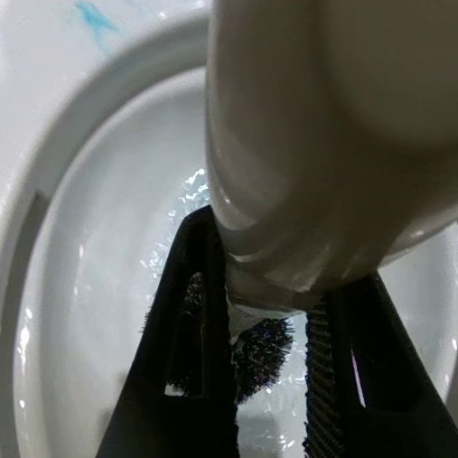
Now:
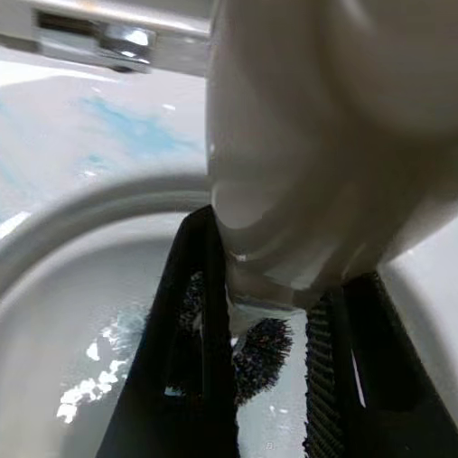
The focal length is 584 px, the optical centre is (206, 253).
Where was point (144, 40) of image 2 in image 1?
out of view
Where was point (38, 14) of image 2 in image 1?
out of view
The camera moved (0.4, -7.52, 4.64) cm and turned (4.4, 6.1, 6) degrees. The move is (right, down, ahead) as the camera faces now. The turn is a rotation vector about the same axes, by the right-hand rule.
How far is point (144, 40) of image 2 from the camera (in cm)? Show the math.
Match in image 1: out of view, so can't triangulate
Depth ≈ 28.5 cm
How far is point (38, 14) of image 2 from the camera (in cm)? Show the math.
Match in image 1: out of view, so can't triangulate
Depth ≈ 27.5 cm
